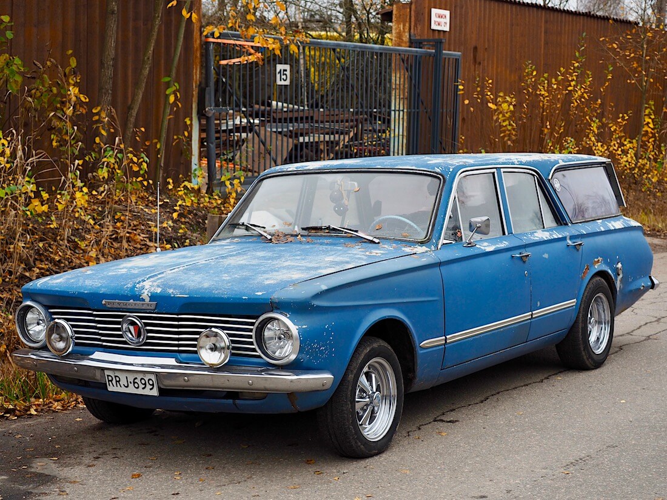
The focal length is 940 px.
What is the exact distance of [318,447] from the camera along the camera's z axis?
5.19m

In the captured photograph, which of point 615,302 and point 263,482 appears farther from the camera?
point 615,302

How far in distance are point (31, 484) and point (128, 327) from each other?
2.94 ft

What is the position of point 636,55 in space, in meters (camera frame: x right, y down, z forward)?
(6.23, -4.00, 19.33)

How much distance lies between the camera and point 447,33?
15906mm

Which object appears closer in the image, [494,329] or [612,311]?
[494,329]

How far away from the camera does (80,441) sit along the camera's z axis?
539 cm

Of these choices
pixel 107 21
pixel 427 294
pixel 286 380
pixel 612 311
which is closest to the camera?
pixel 286 380

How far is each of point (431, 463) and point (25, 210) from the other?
465 centimetres

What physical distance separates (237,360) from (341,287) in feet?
2.08

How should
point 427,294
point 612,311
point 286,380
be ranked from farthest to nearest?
point 612,311 → point 427,294 → point 286,380

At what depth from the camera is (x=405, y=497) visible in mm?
4391

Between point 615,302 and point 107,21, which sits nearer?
point 615,302

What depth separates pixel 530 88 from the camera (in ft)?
56.0

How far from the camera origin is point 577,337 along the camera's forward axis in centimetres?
686

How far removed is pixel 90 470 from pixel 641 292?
4858 millimetres

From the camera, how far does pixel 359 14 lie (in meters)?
21.3

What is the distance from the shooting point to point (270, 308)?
4.52 meters

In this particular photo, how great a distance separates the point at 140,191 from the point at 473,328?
603cm

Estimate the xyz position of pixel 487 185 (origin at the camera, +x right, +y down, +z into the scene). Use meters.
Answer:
(1.04, -0.44, 6.34)

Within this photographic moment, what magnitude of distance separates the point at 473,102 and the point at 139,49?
7222 mm

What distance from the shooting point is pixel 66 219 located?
27.3 ft

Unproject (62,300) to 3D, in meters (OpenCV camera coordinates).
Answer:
(-1.46, 0.27, 5.08)
